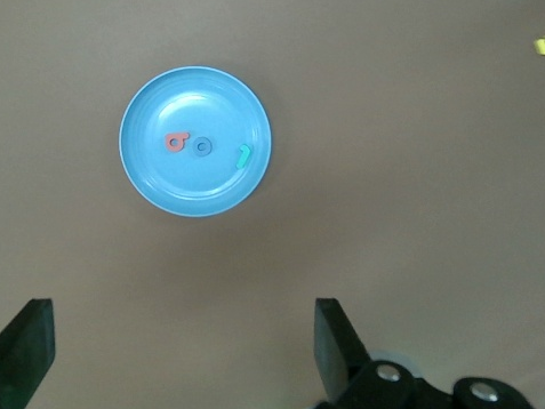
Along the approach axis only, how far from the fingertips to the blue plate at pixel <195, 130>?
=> About 431 millimetres, forward only.
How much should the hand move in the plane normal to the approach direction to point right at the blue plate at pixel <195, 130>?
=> It's 14 millimetres left and 38 millimetres up.
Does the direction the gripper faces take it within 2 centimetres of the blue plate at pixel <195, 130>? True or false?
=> False
